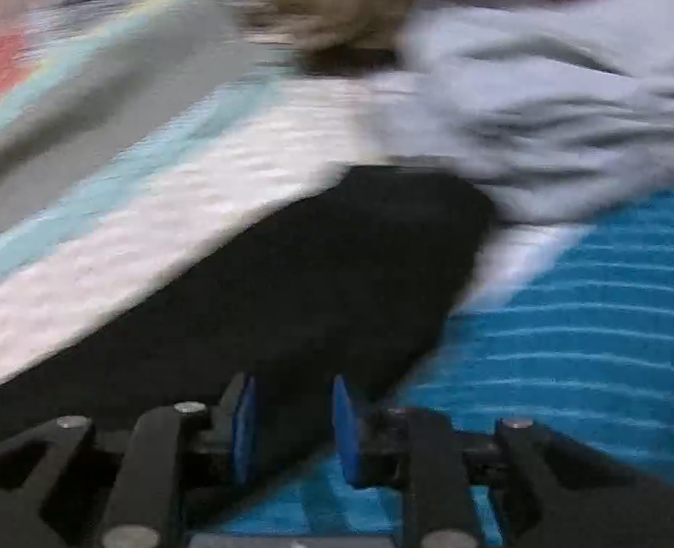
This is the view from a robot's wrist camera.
Which is farther out, the spot at (366,83) or the spot at (95,443)? Answer in JSON.
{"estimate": "spot at (366,83)"}
Camera distance of the spot at (70,88) in millimetres? A rough figure will do. Answer in JSON.
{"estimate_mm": 557}
Depth-wise, which is further back, the spot at (9,315) or the spot at (128,89)? Answer in JSON.
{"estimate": "spot at (128,89)"}
From the camera, how far is the spot at (247,340) in millimetres? A rough figure will do. Answer in JSON.
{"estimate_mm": 263}
In this image, is the spot at (160,220) over 200 millimeters away from the camera? Answer in JSON.
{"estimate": true}
Any idea how far the spot at (70,88) is from the spot at (247,340) in millimetres? A rough figure will do. Answer in JSON.
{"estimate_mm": 474}
